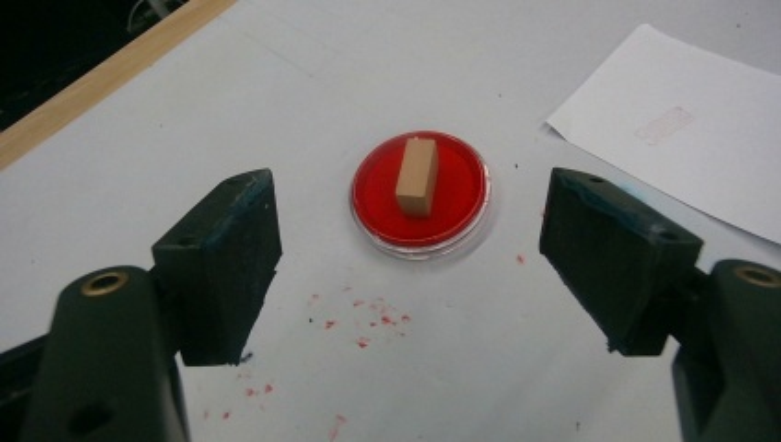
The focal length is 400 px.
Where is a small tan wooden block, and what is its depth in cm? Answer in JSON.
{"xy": [415, 183], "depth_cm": 19.9}
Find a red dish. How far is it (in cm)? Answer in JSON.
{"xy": [402, 231], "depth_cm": 21.4}
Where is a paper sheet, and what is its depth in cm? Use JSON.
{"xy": [673, 111], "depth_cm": 23.0}
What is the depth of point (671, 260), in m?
0.074
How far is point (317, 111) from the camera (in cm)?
29.1
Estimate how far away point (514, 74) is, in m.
0.269
